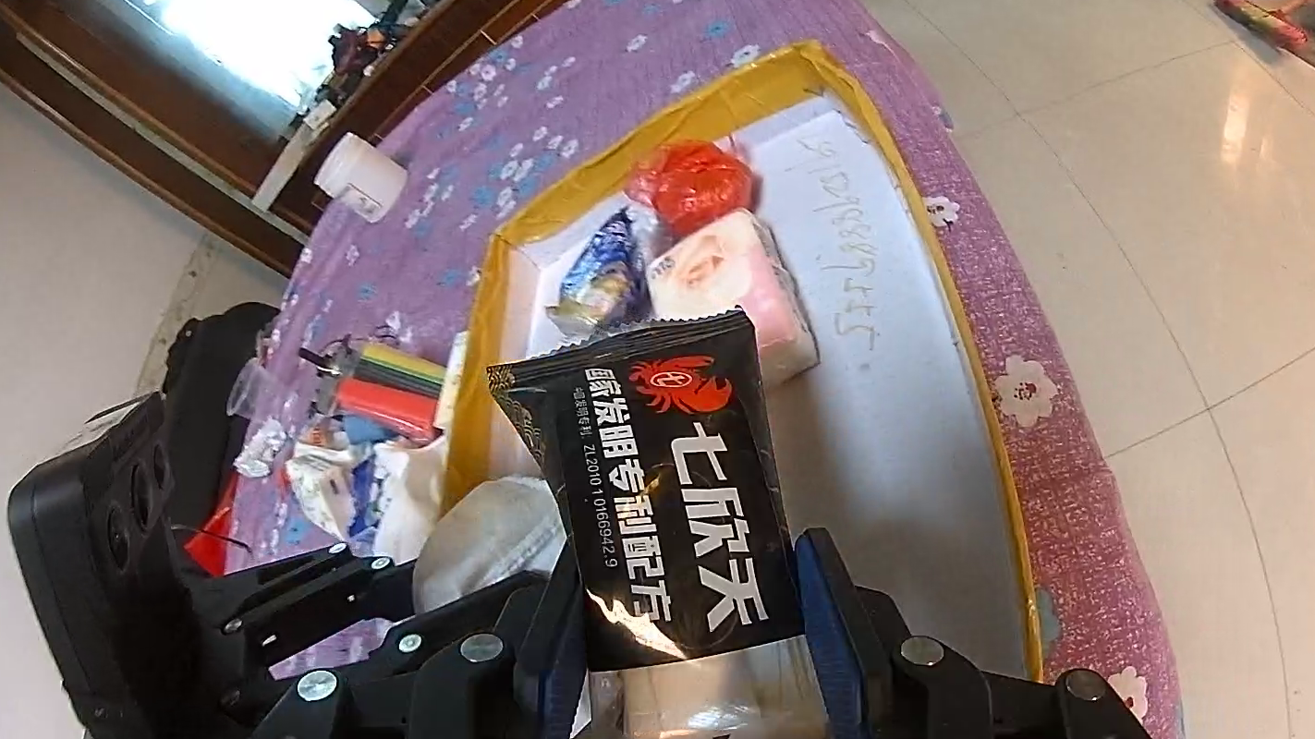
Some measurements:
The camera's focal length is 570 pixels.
nearer of the red plastic bag near (690, 185) and the black packet = The black packet
the black packet width estimate = 48mm
